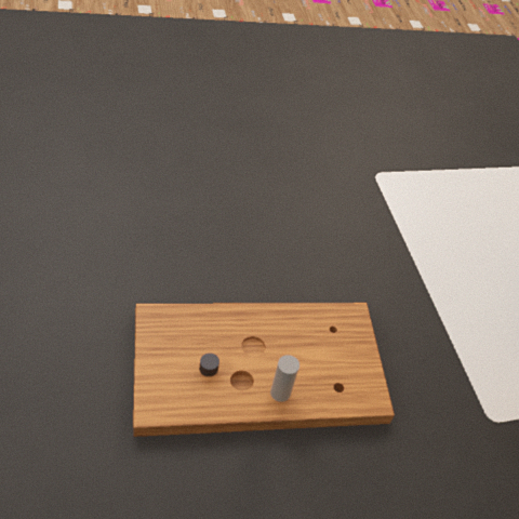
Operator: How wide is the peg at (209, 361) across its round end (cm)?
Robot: 1.4
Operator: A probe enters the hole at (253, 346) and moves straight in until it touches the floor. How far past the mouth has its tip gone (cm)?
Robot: 0.3
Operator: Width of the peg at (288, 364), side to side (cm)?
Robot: 1.5
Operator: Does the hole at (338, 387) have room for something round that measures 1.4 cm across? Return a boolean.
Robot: false
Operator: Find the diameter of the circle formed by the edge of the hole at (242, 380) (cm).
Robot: 1.8
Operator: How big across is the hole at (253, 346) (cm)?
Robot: 1.9
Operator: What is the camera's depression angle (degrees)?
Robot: 48
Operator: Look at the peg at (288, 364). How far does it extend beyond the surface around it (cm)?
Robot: 3.8
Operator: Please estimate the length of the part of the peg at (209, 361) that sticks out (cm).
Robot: 1.0
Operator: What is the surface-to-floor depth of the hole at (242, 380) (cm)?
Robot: 0.7
